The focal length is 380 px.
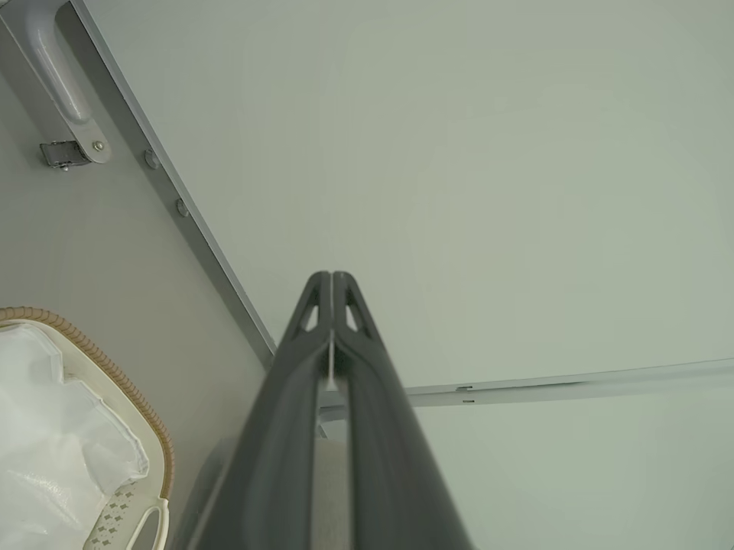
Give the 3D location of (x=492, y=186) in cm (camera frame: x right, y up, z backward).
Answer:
(19.7, 14.1, -60.2)

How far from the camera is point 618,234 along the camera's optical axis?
632 mm

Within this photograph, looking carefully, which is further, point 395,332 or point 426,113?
point 395,332

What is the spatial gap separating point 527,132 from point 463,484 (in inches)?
41.00

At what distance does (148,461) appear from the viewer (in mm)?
428

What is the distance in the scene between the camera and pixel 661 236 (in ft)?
2.05

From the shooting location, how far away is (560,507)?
1.19 meters

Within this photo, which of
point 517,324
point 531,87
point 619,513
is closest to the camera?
point 531,87

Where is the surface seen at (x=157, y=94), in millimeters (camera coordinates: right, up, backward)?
(-334, 292, -544)

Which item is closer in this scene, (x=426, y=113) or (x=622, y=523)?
(x=426, y=113)

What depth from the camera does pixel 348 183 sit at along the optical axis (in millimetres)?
618

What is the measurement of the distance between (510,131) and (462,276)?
0.27 m

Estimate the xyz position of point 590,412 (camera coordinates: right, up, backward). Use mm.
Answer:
(516, -317, -918)

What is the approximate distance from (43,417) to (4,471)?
6.0 cm

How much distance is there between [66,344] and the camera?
0.34 metres

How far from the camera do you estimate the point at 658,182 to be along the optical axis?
57.3 cm

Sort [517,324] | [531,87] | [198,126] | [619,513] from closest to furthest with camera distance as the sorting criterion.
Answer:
[531,87] → [198,126] → [517,324] → [619,513]

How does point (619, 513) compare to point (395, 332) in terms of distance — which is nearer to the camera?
point (395, 332)

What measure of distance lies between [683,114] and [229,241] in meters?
0.73

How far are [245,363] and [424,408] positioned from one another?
1.512 feet

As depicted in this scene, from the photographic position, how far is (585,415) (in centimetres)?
92.6

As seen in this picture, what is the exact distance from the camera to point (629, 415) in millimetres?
911

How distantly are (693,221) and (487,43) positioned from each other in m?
0.42
